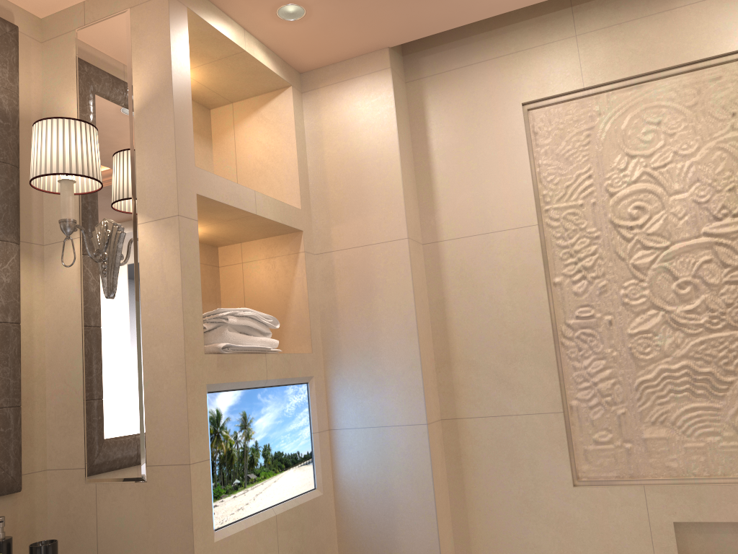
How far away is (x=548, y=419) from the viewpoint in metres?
2.14

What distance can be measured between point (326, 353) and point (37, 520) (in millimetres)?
1022

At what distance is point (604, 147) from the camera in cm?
218

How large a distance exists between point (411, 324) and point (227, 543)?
91 centimetres

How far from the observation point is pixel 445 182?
2.37 metres

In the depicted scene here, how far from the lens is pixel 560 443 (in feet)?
6.92

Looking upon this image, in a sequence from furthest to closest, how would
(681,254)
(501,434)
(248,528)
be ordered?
(501,434), (681,254), (248,528)

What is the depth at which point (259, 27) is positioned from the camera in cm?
215

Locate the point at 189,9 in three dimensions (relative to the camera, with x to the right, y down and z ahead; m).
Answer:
(-0.53, -0.78, 1.87)

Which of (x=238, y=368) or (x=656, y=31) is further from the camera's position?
(x=656, y=31)

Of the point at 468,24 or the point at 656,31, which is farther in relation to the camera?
the point at 468,24

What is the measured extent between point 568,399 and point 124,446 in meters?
1.39

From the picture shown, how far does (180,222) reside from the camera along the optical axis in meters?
1.69

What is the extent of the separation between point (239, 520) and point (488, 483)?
34.6 inches

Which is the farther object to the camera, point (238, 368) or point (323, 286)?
point (323, 286)

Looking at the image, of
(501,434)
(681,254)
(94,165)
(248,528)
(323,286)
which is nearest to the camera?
(94,165)

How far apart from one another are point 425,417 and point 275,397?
508mm

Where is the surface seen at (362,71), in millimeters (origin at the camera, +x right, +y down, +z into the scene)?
(-26, -765, 2384)

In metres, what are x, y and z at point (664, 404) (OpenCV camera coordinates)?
(0.94, 0.40, 2.03)

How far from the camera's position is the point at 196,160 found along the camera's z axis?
2418 mm

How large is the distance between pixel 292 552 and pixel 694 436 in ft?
4.24

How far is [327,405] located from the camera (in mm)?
2296

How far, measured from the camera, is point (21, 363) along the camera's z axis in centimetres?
175
